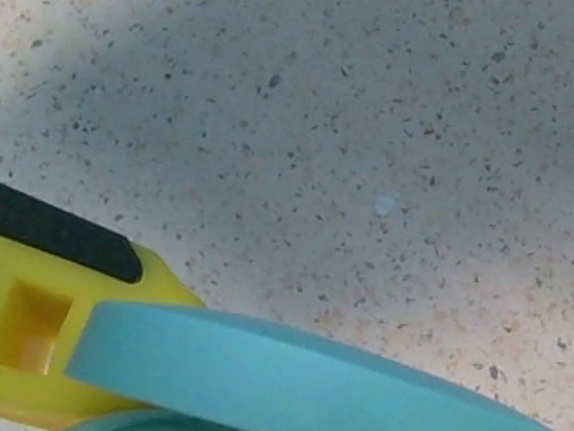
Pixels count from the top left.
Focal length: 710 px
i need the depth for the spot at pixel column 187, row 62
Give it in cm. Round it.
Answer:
29 centimetres
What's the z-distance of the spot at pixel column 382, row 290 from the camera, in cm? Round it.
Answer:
26 centimetres
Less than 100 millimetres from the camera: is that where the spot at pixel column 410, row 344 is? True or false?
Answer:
false
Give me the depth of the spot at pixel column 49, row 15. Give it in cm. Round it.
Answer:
30 centimetres
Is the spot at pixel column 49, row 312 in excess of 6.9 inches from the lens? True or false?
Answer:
false
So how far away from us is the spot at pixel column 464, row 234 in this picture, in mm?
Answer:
255 millimetres
